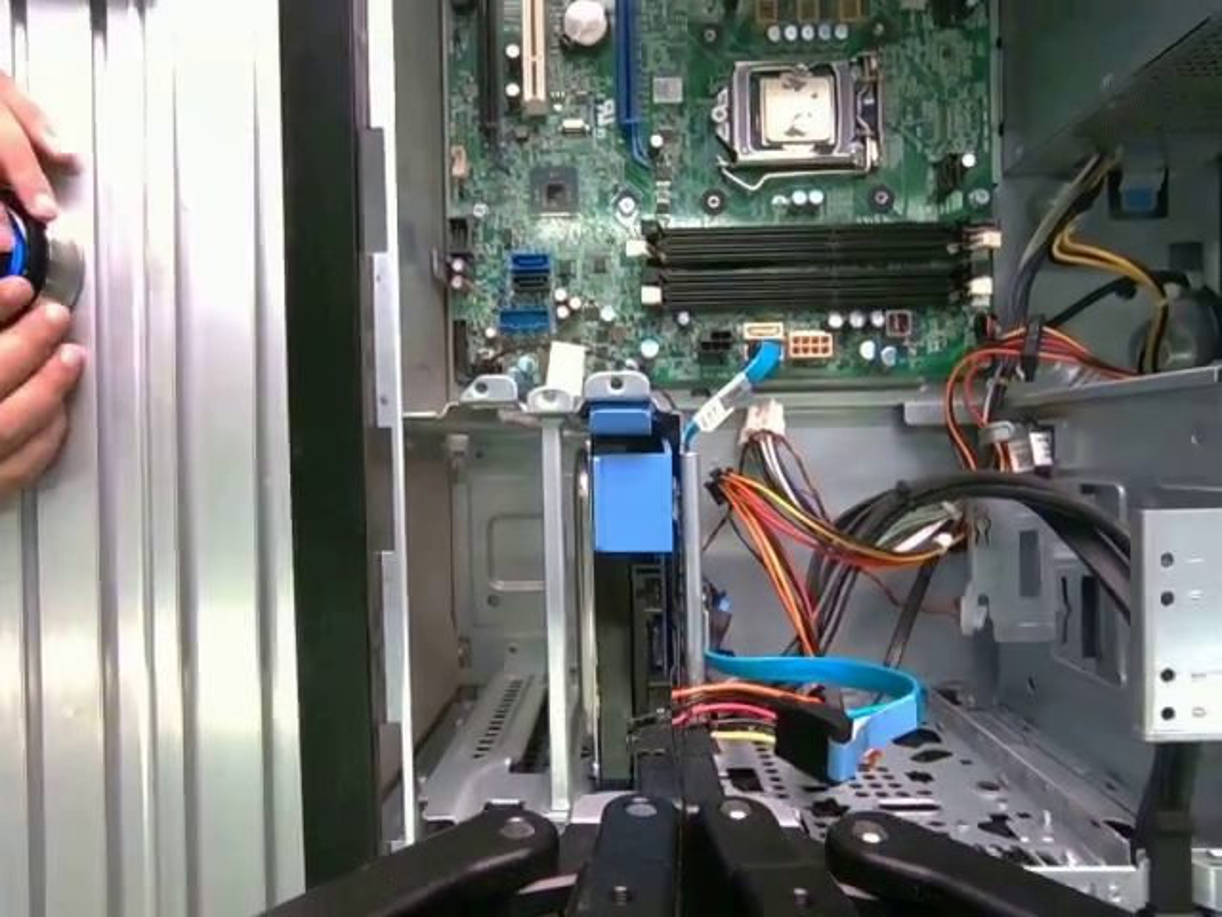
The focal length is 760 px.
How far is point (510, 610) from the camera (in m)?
0.364
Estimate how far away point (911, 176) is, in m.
0.343
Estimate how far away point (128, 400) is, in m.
0.373
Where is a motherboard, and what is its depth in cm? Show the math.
Position in the image: (690, 180)
Opposite edges: (449, 193), (991, 193)
Span in the image = 991 - 449 = 542 px
Physical span ≈ 24.8 cm
Distance = focal length * physical span / span in the image = 760 * 24.8 / 542 = 34.8 cm
